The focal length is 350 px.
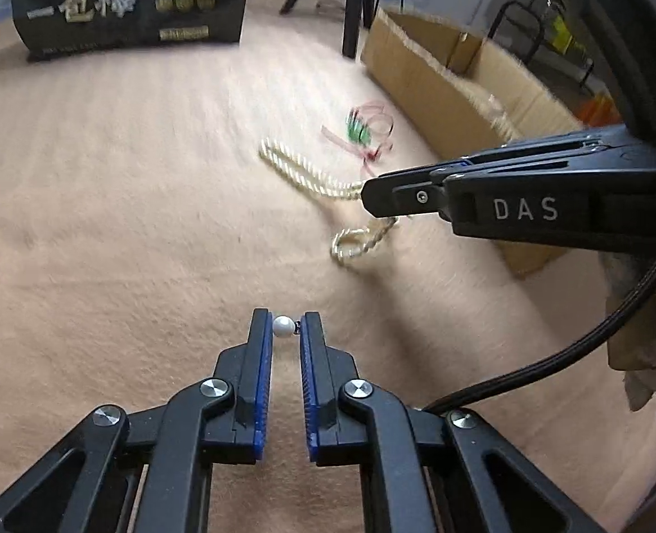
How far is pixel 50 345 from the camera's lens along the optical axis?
0.114 meters

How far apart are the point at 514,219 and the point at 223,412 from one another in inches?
3.48

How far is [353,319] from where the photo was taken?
0.536 ft

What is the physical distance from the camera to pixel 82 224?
14.5 cm

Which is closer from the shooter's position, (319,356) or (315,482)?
(319,356)

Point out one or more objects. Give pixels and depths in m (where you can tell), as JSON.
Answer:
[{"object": "pearl earring", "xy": [282, 325], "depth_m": 0.146}, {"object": "necklace", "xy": [310, 173]}]

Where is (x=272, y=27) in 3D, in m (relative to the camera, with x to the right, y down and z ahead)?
(-0.054, -0.262, 0.312)

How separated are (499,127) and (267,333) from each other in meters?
0.176

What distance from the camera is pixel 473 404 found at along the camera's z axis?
158 millimetres

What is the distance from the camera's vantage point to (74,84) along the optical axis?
19.4cm

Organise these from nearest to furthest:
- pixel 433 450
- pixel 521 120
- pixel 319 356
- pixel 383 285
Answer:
pixel 433 450 < pixel 319 356 < pixel 383 285 < pixel 521 120

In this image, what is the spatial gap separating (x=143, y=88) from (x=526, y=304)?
0.312 m

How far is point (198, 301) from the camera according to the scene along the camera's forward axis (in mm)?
147

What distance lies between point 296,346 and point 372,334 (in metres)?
0.037

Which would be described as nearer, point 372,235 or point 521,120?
point 372,235

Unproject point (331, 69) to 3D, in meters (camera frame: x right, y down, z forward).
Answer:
(0.007, -0.181, 0.284)

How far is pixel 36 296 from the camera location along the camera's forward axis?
12.0cm

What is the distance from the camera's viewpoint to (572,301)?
0.712 ft
